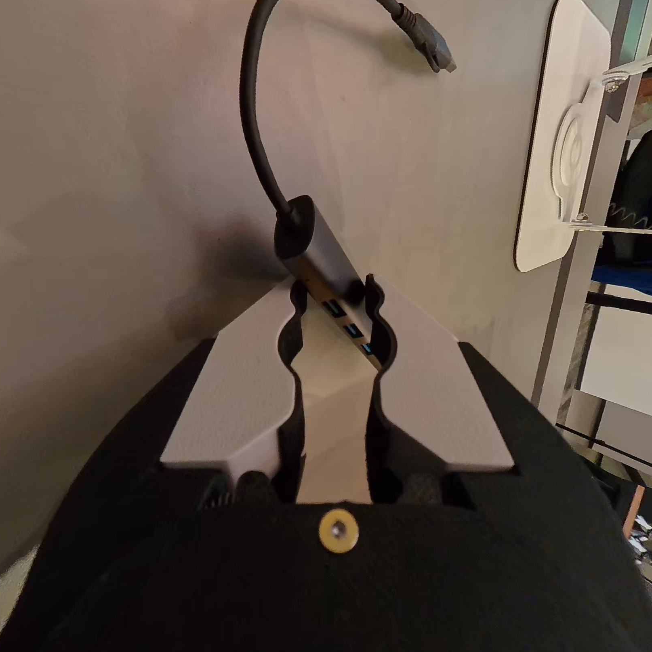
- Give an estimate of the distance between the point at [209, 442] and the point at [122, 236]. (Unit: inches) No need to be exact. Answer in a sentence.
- The segment joining the point at [209, 442] and the point at [122, 236] has a length of 3 inches.
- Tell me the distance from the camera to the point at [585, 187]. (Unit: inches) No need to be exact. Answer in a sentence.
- The picture puts the point at [585, 187] at a depth of 15 inches.
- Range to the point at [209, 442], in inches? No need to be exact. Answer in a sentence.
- The camera's distance to the point at [209, 442] comes out to 3 inches.
